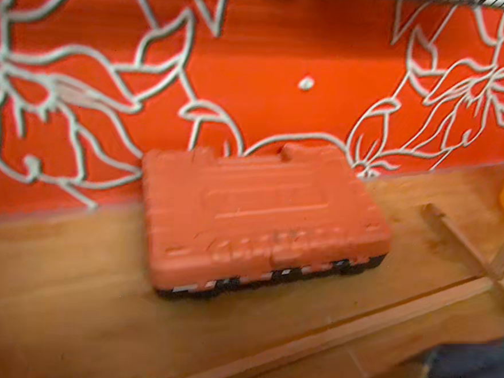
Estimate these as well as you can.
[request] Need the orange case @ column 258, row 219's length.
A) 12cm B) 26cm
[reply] B
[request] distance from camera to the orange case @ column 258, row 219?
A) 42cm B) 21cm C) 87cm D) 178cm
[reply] A
